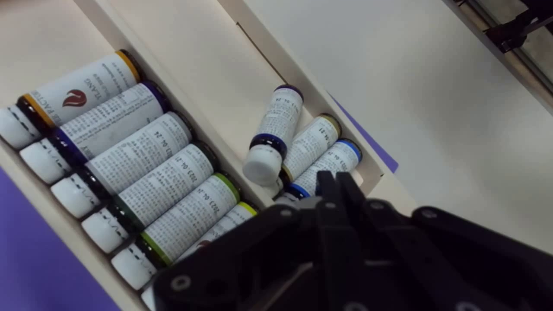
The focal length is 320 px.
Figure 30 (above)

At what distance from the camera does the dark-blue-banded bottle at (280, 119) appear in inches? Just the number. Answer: 8.0
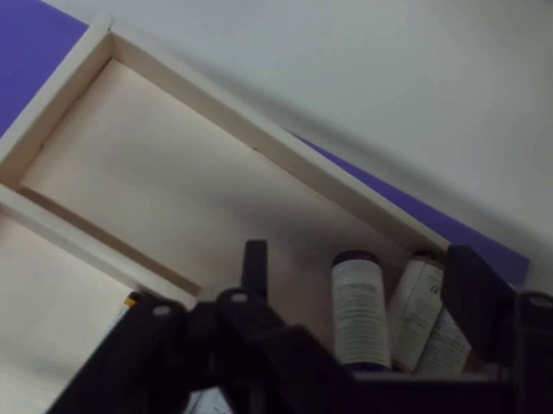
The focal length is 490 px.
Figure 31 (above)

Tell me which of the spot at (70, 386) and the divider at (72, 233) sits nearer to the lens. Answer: spot at (70, 386)
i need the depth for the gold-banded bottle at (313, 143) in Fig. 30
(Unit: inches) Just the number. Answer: 8.7
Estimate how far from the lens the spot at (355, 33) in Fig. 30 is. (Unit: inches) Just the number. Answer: 12.0
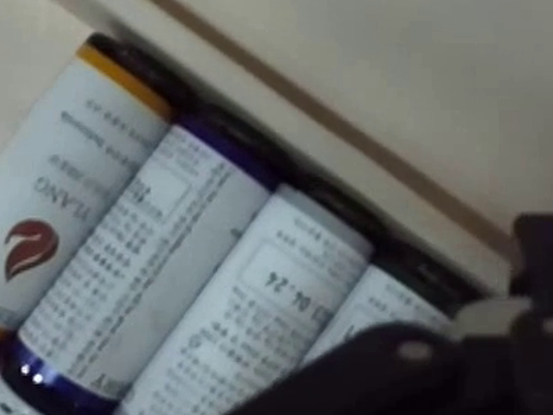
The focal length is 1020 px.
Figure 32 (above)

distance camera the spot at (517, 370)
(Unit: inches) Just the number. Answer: 4.6
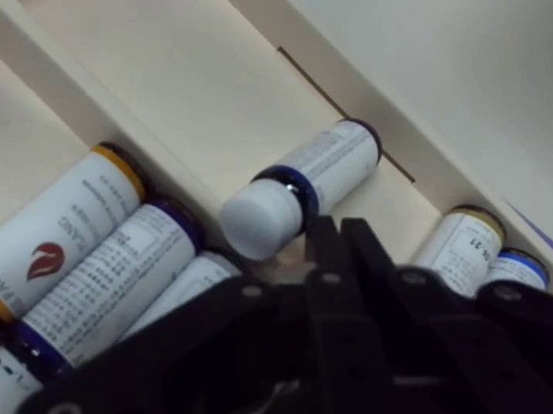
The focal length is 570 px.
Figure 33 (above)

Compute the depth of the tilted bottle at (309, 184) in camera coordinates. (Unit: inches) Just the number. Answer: 7.5
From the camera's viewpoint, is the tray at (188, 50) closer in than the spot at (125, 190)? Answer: No.
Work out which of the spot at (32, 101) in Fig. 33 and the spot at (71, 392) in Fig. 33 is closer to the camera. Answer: spot at (71, 392) in Fig. 33
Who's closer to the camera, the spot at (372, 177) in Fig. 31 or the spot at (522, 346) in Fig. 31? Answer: spot at (522, 346) in Fig. 31
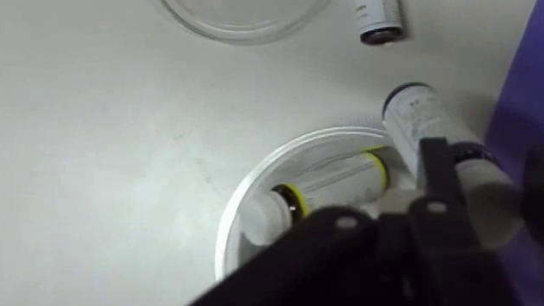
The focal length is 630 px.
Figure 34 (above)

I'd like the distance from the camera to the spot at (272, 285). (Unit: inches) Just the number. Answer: 4.1
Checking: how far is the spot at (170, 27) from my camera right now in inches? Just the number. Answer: 14.7
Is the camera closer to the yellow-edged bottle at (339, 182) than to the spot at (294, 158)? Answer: Yes.
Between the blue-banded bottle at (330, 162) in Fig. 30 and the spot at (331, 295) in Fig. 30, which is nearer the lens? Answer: spot at (331, 295) in Fig. 30
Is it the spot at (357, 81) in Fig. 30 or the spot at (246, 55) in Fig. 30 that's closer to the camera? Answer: spot at (246, 55) in Fig. 30
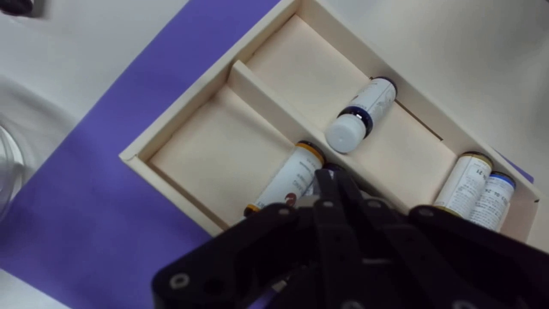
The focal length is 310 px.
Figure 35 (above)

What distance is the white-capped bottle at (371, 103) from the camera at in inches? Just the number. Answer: 8.7
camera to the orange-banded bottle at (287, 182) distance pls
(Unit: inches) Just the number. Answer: 7.7
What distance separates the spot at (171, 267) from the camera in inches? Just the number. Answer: 3.5
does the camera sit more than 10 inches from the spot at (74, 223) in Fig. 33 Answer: No.
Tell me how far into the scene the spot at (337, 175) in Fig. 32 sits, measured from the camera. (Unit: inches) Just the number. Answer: 7.7
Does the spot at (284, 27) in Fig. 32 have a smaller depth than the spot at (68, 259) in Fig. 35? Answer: No.
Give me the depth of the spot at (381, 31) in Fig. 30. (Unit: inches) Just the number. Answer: 12.6
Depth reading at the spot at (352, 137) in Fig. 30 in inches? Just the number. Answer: 9.3
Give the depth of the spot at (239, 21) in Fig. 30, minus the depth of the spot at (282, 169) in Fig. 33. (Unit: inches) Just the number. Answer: 2.2
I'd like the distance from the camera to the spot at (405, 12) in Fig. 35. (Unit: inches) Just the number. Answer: 11.6
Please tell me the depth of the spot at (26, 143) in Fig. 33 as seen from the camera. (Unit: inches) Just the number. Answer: 7.2
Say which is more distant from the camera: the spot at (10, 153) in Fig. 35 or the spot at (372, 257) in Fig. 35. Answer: spot at (10, 153) in Fig. 35
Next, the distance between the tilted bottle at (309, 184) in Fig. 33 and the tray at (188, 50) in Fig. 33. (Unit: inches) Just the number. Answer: 3.0
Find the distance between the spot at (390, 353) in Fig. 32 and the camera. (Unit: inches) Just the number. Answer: 4.7
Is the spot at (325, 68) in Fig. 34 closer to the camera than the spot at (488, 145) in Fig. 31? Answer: No.
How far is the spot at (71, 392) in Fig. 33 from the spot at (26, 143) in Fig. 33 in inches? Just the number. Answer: 4.6
